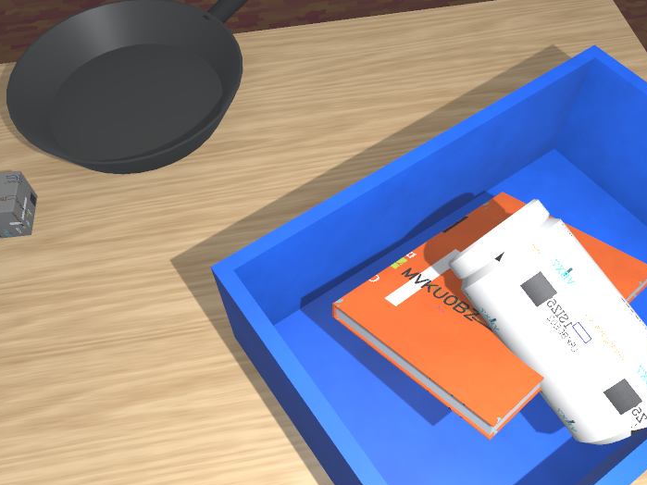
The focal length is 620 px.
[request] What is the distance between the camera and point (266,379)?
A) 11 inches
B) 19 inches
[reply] B) 19 inches
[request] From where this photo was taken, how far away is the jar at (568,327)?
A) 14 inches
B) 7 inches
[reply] A) 14 inches
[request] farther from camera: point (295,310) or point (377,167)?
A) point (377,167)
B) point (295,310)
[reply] A) point (377,167)
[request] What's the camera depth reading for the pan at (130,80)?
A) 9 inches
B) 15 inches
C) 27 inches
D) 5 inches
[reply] C) 27 inches
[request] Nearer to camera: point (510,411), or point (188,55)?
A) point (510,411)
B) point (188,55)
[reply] A) point (510,411)
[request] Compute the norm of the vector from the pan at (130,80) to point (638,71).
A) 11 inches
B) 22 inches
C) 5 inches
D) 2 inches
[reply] B) 22 inches
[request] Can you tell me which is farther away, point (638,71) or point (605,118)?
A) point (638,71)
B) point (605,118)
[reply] A) point (638,71)
